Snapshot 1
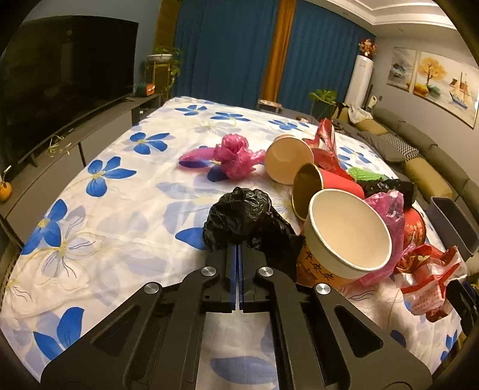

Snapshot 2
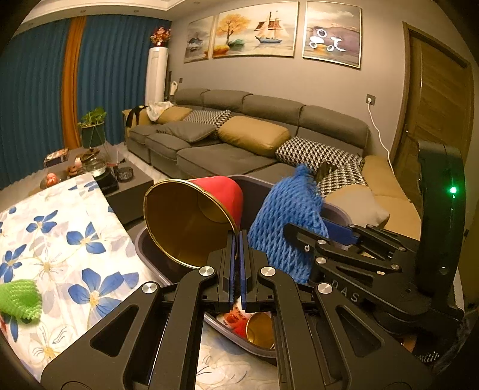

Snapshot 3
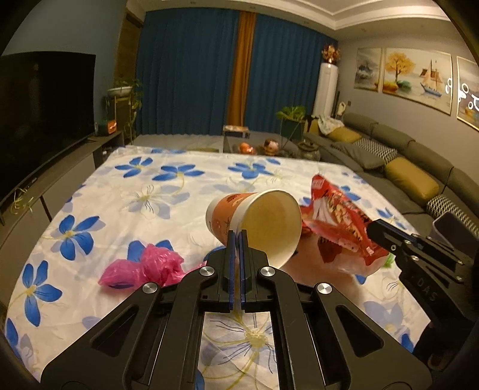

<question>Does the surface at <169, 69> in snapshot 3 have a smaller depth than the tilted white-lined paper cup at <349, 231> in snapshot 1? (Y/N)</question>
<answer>N</answer>
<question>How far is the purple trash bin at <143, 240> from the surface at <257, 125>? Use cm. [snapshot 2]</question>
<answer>148.6</answer>
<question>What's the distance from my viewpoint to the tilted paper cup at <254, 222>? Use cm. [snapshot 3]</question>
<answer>15.0</answer>
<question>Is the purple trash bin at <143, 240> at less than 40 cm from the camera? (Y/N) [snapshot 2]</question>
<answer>Y</answer>
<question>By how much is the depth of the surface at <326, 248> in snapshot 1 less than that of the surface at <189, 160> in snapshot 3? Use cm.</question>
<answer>35.4</answer>
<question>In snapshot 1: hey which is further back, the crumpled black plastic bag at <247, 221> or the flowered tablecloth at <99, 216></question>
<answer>flowered tablecloth</answer>
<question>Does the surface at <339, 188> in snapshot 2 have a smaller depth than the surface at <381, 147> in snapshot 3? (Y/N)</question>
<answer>Y</answer>
